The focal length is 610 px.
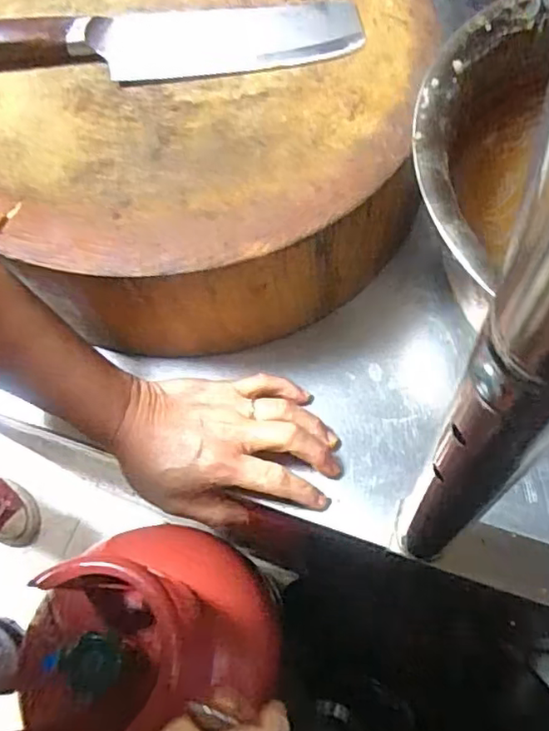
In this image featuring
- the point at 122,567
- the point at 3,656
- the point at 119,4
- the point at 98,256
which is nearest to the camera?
the point at 98,256

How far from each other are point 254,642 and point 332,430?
1.434 ft

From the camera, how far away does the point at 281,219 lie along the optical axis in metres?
0.40

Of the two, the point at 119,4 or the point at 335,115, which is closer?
the point at 335,115

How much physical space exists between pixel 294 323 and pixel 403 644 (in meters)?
0.91

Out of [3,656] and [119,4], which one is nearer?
[119,4]

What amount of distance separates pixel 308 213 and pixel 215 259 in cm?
6.7

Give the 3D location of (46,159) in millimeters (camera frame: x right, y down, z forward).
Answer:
(-153, -141, 435)

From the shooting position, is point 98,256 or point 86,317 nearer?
point 98,256

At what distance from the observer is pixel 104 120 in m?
0.45

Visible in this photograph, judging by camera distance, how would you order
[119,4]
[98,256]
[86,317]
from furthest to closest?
[119,4], [86,317], [98,256]

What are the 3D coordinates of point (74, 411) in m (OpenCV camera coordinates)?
(-0.131, 0.030, 0.425)

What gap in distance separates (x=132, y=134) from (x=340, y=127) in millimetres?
147

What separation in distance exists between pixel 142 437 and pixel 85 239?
0.14 m

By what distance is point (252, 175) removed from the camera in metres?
0.42

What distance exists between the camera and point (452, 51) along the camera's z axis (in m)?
0.40

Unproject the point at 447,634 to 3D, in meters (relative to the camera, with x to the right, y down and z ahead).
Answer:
(0.325, 0.500, 1.117)

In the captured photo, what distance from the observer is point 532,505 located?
0.42 m

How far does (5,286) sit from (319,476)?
24.3cm

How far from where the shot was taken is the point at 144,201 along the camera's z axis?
1.352 feet

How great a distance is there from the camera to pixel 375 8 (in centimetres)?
48.1

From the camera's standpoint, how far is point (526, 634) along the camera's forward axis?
104.9 cm

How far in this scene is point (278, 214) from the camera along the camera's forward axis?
398 mm
